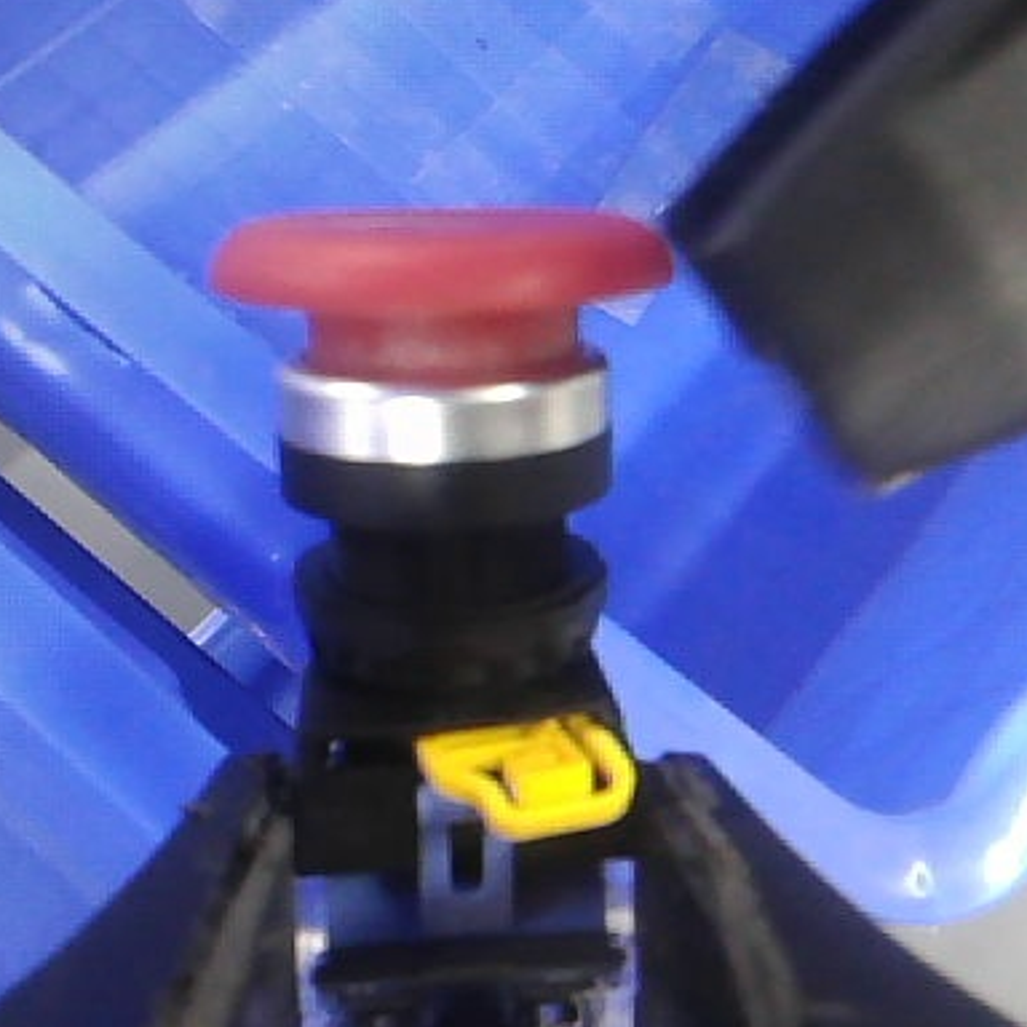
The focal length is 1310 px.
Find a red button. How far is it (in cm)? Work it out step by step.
Position in the image: (415, 295)
Endpoints: (228, 296), (616, 296)
Apparent size = 616 − 228 = 388 px
Physical size ≈ 3.3 cm
Distance = focal length × physical size / apparent size = 1310 × 3.3 / 388 = 11.1 cm
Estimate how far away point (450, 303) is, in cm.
10.5
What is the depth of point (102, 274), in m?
0.203
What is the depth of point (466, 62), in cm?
43.5
